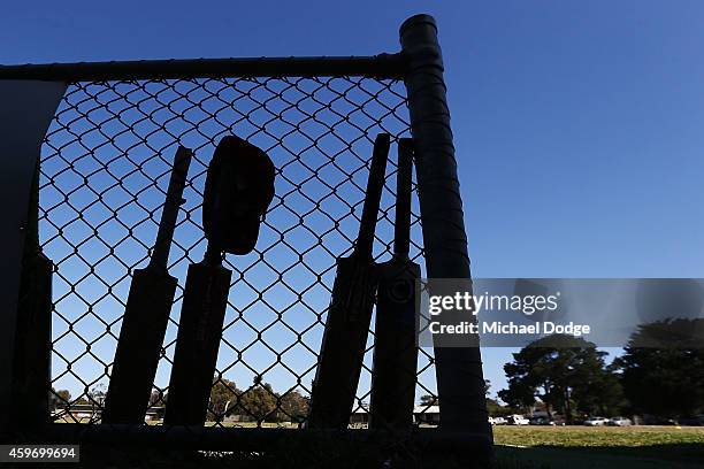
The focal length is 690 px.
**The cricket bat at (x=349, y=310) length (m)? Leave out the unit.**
0.82

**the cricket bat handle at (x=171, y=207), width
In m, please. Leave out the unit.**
0.04

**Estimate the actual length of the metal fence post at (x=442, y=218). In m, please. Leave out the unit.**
1.18

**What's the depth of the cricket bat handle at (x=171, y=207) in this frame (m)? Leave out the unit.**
2.01

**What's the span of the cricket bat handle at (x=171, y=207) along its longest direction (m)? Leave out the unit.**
0.35

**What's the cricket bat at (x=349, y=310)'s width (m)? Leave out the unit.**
0.11

